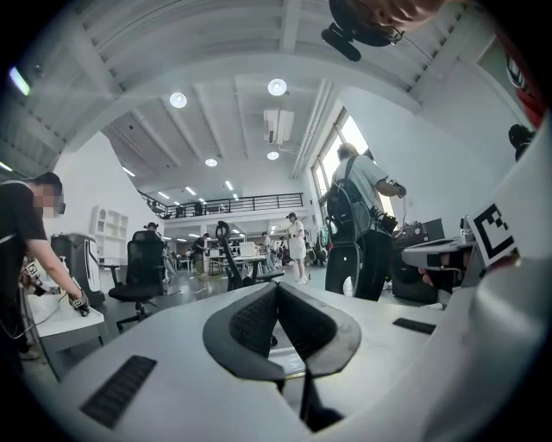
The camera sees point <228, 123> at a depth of 4608 millimetres.
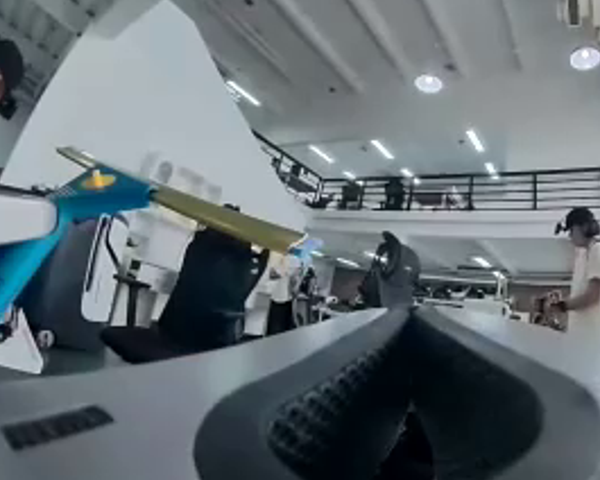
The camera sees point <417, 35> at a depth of 5539 millimetres.
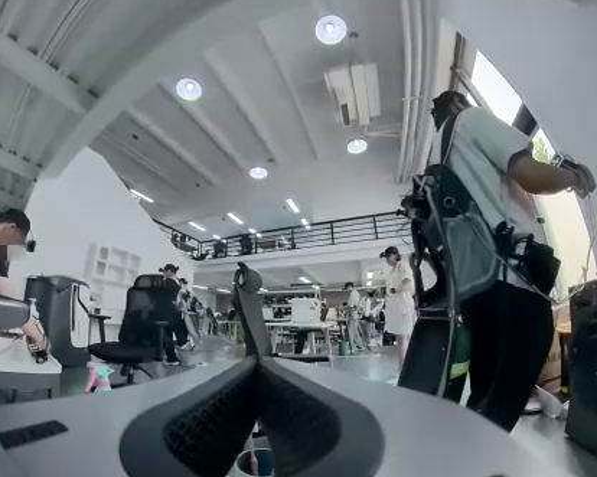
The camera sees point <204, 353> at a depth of 3659 millimetres.
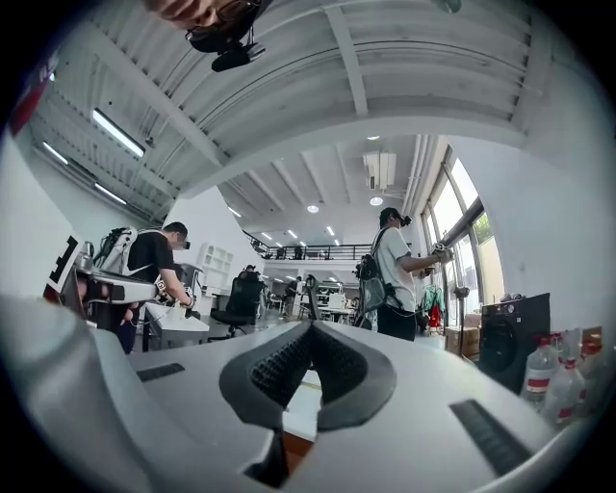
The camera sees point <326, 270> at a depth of 6923 millimetres.
